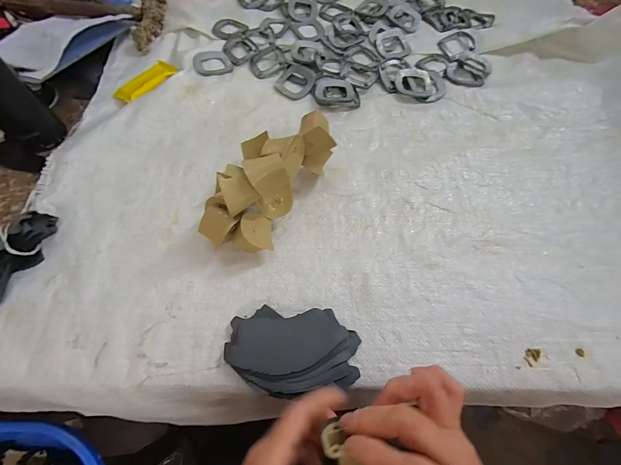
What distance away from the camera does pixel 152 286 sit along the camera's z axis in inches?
13.67

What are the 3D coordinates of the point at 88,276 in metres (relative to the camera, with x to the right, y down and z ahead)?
(-0.259, 0.052, 0.353)

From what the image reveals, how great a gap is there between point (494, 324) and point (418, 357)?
9.6 centimetres

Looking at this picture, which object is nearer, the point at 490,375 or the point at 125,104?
the point at 490,375

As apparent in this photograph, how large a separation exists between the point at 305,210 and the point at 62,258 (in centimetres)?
30.0

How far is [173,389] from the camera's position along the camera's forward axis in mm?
303

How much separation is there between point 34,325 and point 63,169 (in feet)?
0.700

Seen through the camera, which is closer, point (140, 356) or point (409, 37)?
point (140, 356)

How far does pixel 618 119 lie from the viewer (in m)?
0.464

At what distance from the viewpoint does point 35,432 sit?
372 millimetres

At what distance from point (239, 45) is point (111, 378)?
55.5cm

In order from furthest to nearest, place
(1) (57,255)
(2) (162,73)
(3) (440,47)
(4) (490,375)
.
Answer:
(3) (440,47) → (2) (162,73) → (1) (57,255) → (4) (490,375)

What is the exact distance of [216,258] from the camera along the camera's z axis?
367 mm

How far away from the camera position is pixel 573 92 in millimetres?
484

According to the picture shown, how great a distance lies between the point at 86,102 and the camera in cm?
49.5

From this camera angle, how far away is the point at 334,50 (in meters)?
0.556

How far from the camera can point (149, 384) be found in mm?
304

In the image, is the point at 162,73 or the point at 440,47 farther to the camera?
the point at 440,47

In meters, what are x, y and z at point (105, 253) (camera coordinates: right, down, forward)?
(-0.250, 0.025, 0.368)

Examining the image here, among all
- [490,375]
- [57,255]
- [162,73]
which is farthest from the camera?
[162,73]

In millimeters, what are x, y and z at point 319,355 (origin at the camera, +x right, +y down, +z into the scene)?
(9, 123, 302)

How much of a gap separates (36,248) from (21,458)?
0.910 feet

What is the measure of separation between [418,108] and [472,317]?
33.2cm
